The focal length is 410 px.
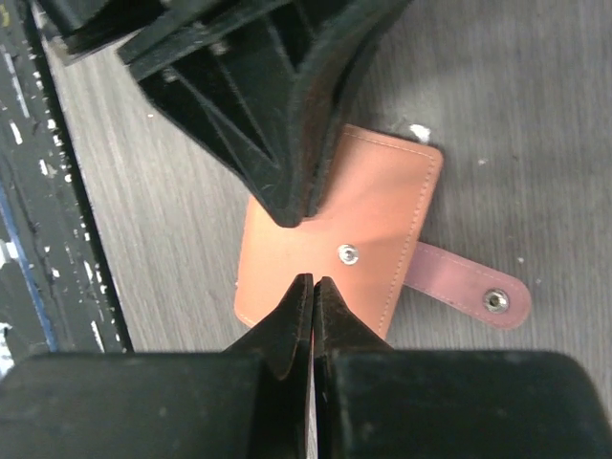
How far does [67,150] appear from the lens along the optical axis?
24.3cm

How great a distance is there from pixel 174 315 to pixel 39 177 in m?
0.117

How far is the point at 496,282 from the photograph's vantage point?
0.174 metres

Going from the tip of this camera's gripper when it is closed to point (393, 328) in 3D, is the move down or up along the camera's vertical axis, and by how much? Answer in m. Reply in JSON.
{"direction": "down", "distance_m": 0.028}

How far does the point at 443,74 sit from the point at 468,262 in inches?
3.11

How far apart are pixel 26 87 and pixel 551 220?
0.280 meters

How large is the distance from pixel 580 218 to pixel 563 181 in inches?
0.65

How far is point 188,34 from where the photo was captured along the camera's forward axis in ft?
0.339

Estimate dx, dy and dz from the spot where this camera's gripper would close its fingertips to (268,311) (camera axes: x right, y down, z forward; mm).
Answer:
(-20, 19, 46)

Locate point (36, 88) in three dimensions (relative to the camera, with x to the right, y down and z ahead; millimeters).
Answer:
(-151, -79, 237)

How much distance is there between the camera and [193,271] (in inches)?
9.13

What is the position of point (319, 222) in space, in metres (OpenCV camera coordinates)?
(0.006, -0.003, 0.179)

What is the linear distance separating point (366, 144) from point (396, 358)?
0.139 m

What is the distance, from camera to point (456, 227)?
0.176m

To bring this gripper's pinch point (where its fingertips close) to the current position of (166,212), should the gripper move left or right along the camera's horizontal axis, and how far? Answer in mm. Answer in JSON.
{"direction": "left", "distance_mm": 78}

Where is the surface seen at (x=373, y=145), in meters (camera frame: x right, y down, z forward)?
(0.027, -0.033, 0.164)

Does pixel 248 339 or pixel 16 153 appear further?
pixel 16 153

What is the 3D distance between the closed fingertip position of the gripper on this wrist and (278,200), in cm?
3.5

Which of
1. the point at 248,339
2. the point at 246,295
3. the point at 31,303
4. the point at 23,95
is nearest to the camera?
the point at 248,339

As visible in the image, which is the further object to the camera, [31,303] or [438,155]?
[31,303]

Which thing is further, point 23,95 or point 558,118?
point 23,95

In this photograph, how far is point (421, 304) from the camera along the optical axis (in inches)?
7.51

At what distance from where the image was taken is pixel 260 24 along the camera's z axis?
0.099 metres

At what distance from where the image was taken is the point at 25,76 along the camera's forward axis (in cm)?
23.8

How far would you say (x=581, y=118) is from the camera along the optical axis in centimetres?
15.0

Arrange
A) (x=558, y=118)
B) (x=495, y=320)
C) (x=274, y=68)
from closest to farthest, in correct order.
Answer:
(x=274, y=68) < (x=558, y=118) < (x=495, y=320)

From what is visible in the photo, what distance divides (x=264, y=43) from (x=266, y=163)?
5.0 cm
